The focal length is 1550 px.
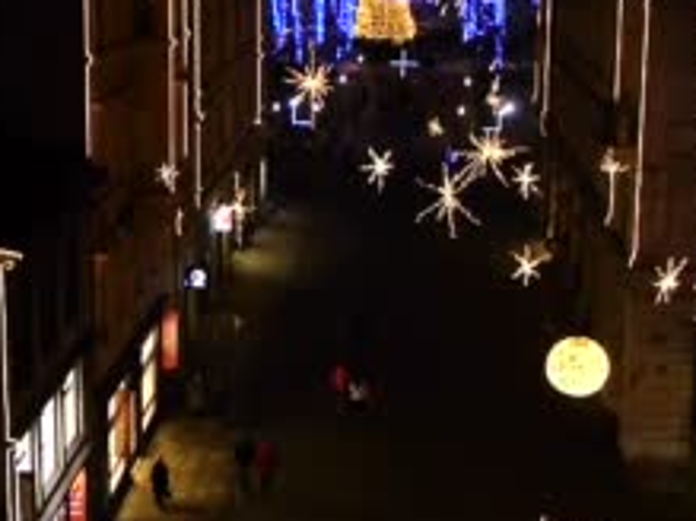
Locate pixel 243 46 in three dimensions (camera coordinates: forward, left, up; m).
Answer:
(47.05, 3.22, 6.58)

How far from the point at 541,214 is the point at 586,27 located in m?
13.4

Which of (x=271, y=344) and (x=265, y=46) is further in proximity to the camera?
(x=265, y=46)

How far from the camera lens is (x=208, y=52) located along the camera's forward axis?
3974 cm

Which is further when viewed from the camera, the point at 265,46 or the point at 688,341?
the point at 265,46

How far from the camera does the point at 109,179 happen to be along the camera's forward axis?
28.9 m

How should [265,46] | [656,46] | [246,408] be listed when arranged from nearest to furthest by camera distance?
[656,46], [246,408], [265,46]

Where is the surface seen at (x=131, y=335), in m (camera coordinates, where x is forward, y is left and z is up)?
(30.79, 4.31, -1.48)

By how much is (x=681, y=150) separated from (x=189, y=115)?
12.9 meters

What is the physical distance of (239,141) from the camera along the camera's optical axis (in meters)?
46.7

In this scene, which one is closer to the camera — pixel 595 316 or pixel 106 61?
pixel 106 61

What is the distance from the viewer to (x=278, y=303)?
42.3 meters

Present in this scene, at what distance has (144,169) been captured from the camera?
3276 centimetres

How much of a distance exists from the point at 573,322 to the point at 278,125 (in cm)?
3318

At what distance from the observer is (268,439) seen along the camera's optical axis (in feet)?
105

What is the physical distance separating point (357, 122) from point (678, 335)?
42.8 meters

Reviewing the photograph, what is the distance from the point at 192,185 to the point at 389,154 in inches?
1011

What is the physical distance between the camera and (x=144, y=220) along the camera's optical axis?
32.5 meters

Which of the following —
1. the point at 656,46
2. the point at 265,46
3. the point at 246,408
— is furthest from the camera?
the point at 265,46

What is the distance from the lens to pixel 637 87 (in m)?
28.9

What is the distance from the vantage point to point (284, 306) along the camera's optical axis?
137 feet

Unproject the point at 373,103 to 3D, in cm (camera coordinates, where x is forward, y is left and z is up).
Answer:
(7535, -124, 769)

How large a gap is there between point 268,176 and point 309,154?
20.9 feet
